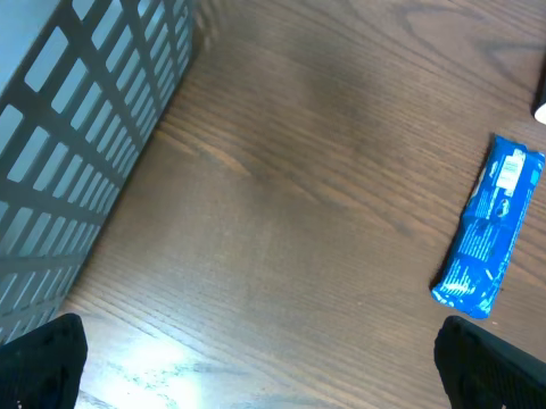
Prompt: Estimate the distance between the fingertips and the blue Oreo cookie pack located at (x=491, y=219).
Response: 0.364 meters.

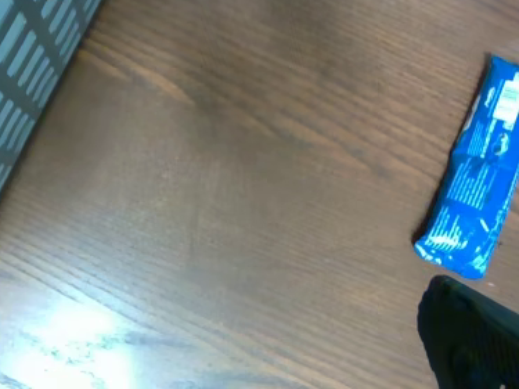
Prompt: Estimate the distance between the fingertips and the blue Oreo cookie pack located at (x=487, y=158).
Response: 0.365 meters.

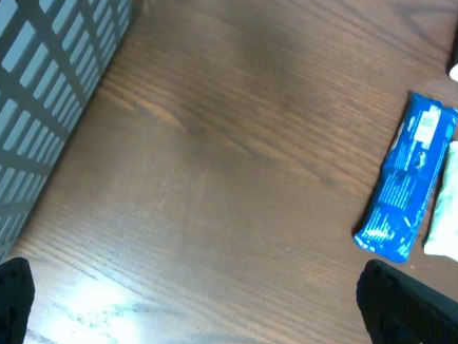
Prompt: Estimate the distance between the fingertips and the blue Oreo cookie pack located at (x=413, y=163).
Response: 0.370 meters.

